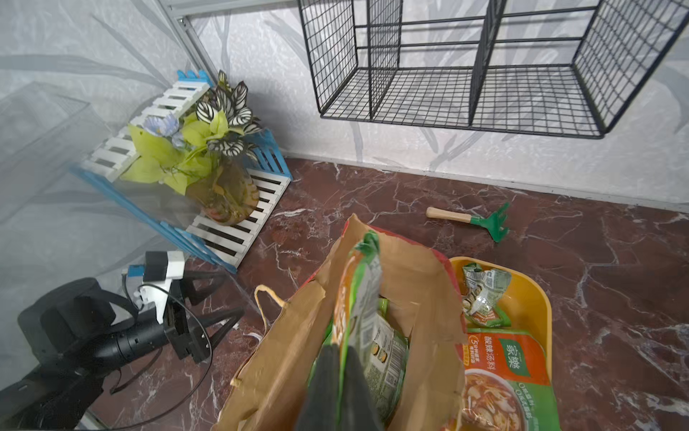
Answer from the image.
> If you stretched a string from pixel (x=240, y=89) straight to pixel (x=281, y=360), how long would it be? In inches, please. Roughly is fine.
19 inches
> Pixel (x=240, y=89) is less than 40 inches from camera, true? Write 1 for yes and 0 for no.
1
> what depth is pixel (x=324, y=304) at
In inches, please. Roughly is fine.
12 inches
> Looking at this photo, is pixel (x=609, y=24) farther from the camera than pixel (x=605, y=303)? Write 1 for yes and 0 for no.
0
